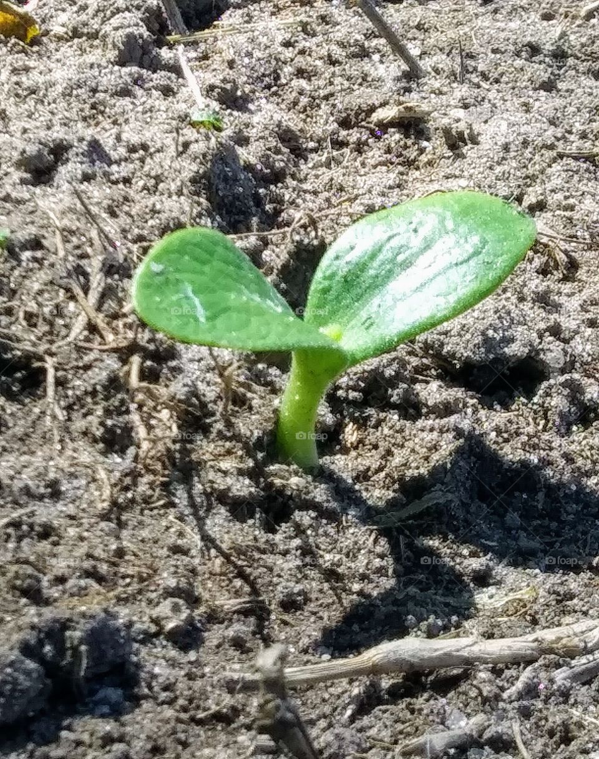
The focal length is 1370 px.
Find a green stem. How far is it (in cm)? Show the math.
Position in the image: (305, 404)
Opposite edges: (291, 460), (319, 351)
Span in the image = sqrt((319 - 291)**2 + (460 - 351)**2) = 113 px
Physical span ~ 1.9 cm
Distance = focal length * physical span / span in the image = 1370 * 1.9 / 113 = 23.0 cm
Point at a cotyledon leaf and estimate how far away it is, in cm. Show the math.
Position in the image: (413, 269)
Opposite edges: (307, 321), (523, 214)
Span in the image = sqrt((523 - 307)**2 + (321 - 214)**2) = 241 px
Physical span ~ 4.1 cm
Distance = focal length * physical span / span in the image = 1370 * 4.1 / 241 = 23.3 cm
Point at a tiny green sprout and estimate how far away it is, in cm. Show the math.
Position in the image: (342, 294)
Opposite edges: (154, 328), (533, 239)
Span in the image = sqrt((533 - 154)**2 + (328 - 239)**2) = 389 px
Physical span ~ 6.4 cm
Distance = focal length * physical span / span in the image = 1370 * 6.4 / 389 = 22.5 cm
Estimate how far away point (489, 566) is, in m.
0.24
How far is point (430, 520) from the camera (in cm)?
24.0
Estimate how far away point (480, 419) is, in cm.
25.7
